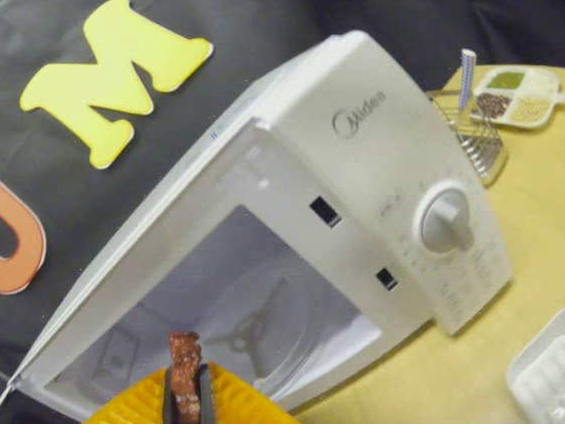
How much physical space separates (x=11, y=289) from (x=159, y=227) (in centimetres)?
71.6

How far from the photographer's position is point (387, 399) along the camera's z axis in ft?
0.779

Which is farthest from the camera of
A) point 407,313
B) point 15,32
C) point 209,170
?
point 15,32

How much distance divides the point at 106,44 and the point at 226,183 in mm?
615

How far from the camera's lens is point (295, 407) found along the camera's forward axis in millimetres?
292

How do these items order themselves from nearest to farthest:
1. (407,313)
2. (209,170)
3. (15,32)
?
1. (209,170)
2. (407,313)
3. (15,32)

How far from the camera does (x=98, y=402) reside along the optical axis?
0.214m

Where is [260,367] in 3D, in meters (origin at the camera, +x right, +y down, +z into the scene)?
(-0.013, 0.187, 0.309)

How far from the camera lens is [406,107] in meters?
0.155

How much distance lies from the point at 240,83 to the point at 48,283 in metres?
0.665

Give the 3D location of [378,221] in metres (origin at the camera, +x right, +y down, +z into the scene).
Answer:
(0.055, 0.005, 0.175)

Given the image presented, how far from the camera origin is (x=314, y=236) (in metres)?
0.189

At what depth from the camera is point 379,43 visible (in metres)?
0.606

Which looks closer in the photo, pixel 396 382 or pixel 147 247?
pixel 147 247

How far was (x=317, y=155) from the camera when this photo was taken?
0.509ft

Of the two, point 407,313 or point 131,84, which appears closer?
point 407,313

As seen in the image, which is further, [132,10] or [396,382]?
[132,10]

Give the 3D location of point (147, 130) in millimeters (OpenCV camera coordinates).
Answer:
(-258, -193, 580)

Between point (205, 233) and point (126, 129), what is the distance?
0.518 metres

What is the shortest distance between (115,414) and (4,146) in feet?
2.395

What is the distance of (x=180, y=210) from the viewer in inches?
6.52

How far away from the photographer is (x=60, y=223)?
1.847 feet

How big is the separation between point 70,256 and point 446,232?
27.46 inches
